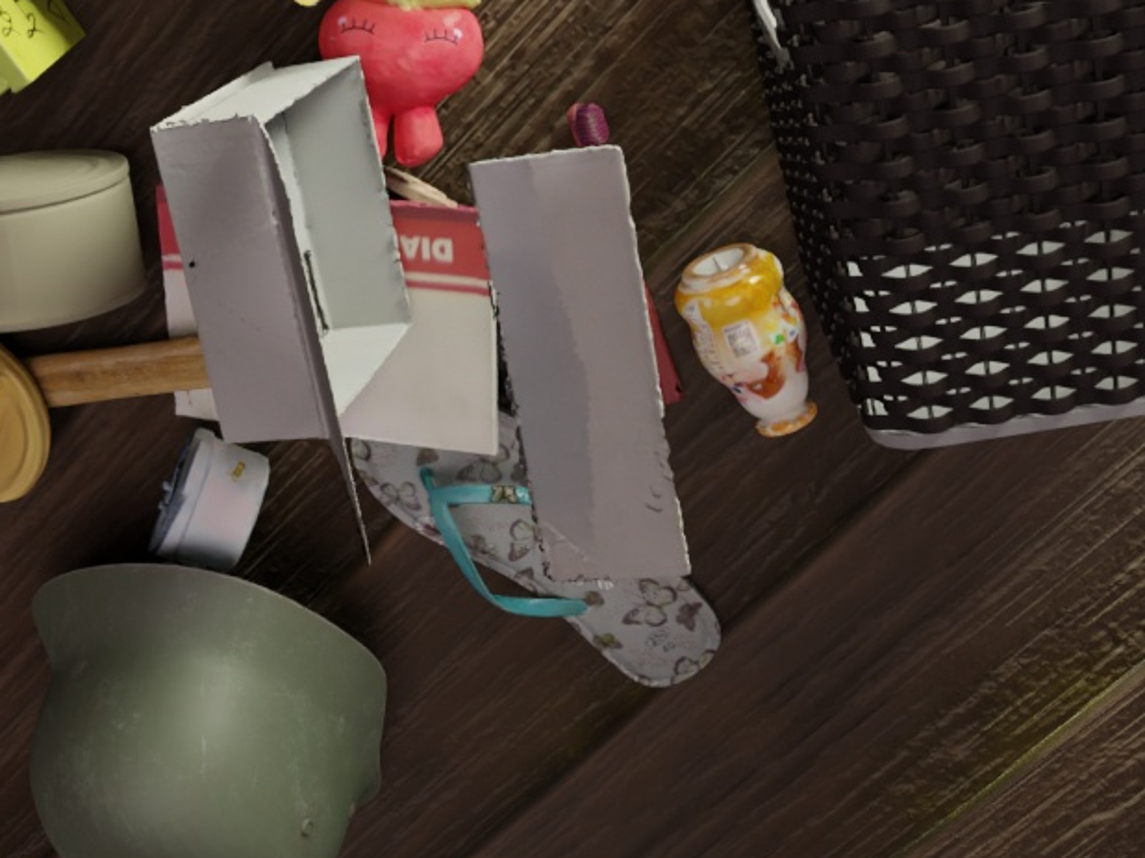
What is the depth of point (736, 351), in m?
0.940
